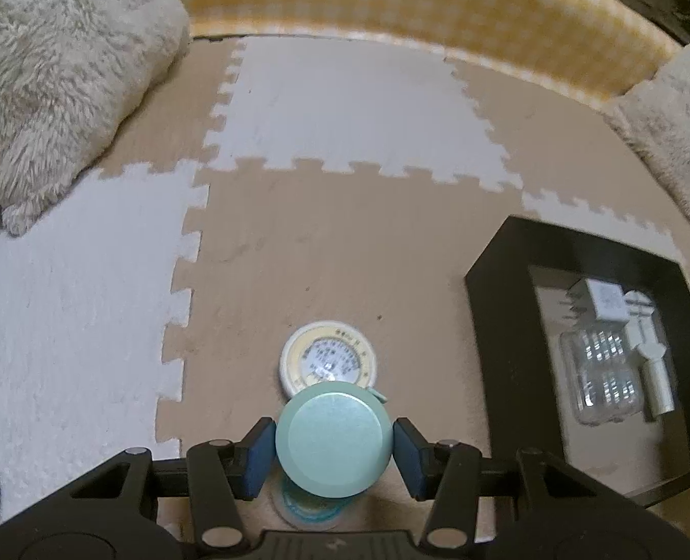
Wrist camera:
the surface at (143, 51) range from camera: 10.7 inches
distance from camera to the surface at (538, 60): 18.6 inches
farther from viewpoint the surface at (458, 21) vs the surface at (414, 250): the surface at (458, 21)
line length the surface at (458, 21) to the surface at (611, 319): 17.2 inches
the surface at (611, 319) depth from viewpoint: 9.5 inches
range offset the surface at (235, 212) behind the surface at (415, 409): 2.2 inches
